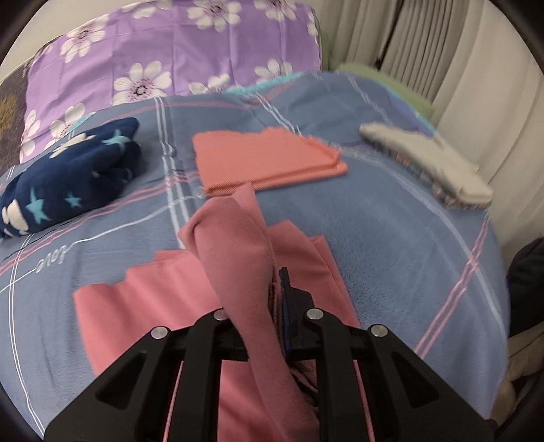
Compared to the bed near (391, 238), how much farther from the lens is the surface at (269, 155)? Answer in a sentence.

The surface at (269, 155) is 7.2 cm farther back.

Distance of the grey garment near (428, 162) from camera < 10 cm? True or false?

false

How far from the folded cloth near (266, 159) is the surface at (410, 237)? Answer in a sentence.

It's about 21.1 cm.

